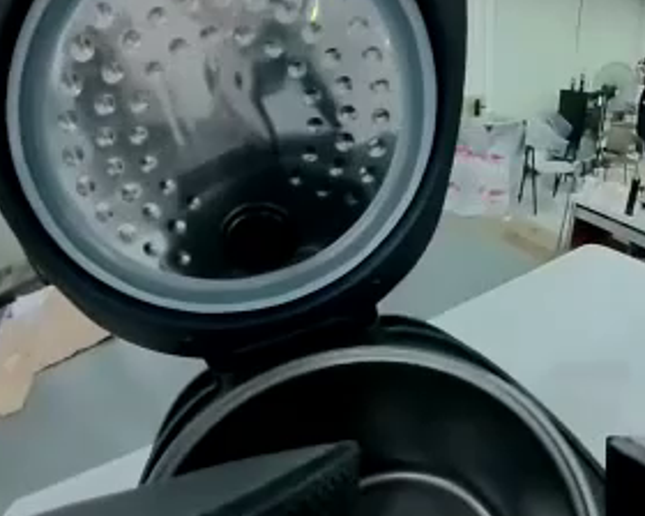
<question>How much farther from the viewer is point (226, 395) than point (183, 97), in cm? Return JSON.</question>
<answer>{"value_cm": 5.7}</answer>
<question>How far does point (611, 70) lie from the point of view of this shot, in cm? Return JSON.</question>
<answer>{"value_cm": 312.6}</answer>
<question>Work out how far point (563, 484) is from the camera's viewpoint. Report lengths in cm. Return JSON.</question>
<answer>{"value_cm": 13.5}</answer>
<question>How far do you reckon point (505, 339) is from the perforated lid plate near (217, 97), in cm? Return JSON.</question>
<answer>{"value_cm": 45.0}</answer>
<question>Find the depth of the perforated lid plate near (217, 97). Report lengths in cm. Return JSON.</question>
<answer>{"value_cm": 18.9}</answer>
